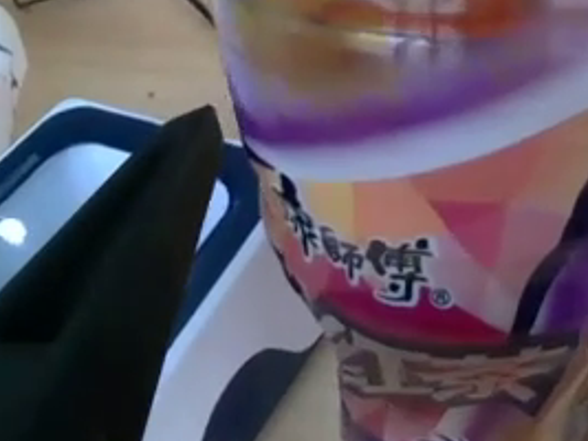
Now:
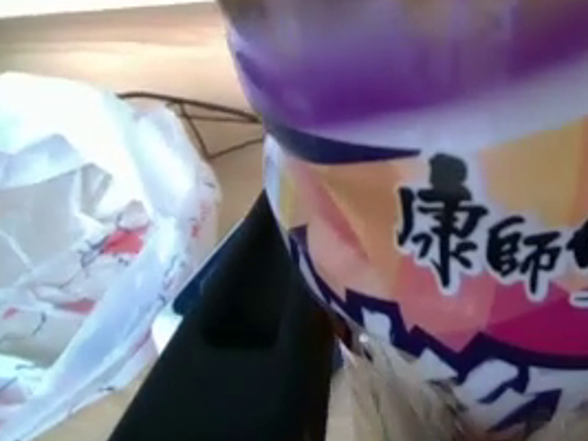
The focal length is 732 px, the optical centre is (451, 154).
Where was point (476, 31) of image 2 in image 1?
moved
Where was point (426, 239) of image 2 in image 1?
moved
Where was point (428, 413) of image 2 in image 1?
moved
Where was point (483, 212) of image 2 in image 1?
moved
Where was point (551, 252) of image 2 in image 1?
moved
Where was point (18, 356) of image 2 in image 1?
out of view
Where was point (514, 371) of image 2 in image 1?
moved
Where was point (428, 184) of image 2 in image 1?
moved
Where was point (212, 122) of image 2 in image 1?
out of view
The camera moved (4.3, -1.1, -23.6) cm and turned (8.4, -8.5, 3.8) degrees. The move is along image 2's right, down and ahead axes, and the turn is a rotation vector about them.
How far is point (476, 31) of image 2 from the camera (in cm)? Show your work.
Same point in image 1: it moved, so can't triangulate
Estimated depth ≈ 5.9 cm
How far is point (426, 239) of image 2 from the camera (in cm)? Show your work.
Same point in image 1: it moved, so can't triangulate
Estimated depth ≈ 6.9 cm
